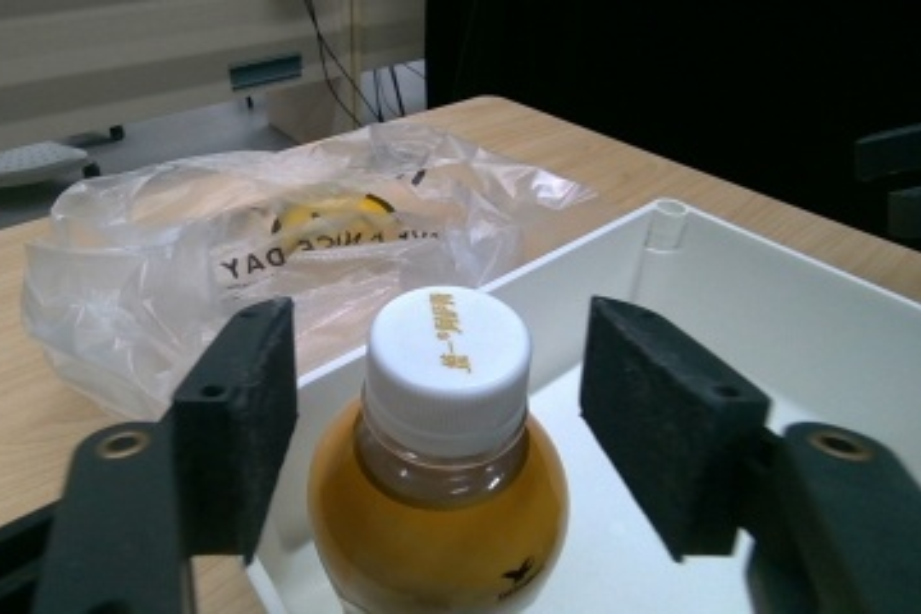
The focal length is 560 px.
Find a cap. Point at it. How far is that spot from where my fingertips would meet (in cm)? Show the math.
Where the fingertips would meet: at (429, 344), depth ≈ 11.4 cm
Cap: at (451, 341), depth ≈ 8.9 cm
Ahead = object depth − fingertip depth = 8.9 − 11.4 = -2.5 cm
Right of the fingertips ≈ 0.1 cm
Down from the fingertips ≈ -0.2 cm
Straight-line distance = √(ahead² + right² + down²) = √((-2.5)² + 0.1² + (-0.2)²) = 2.5 cm
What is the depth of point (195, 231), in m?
0.333
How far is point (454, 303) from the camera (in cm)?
9.6
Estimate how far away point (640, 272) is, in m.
0.330
